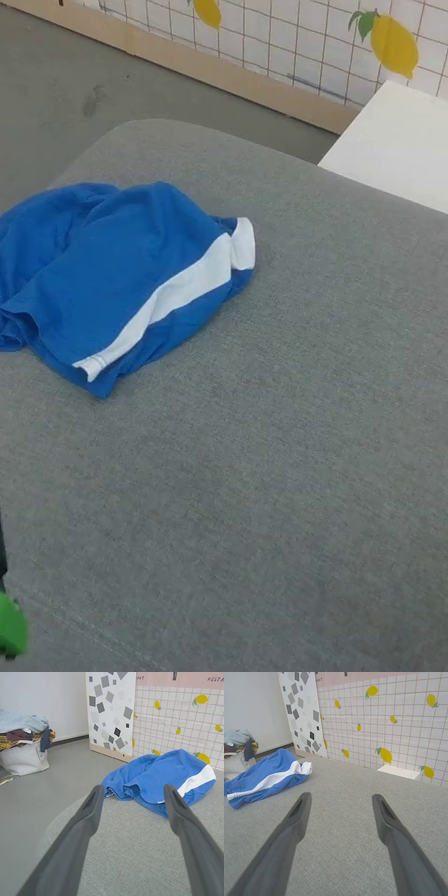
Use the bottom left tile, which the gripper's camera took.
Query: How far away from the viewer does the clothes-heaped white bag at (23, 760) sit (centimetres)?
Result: Its depth is about 112.4 centimetres.
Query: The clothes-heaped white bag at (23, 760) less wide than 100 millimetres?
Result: No
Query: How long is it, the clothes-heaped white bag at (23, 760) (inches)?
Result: Around 13.5 inches, longest side.
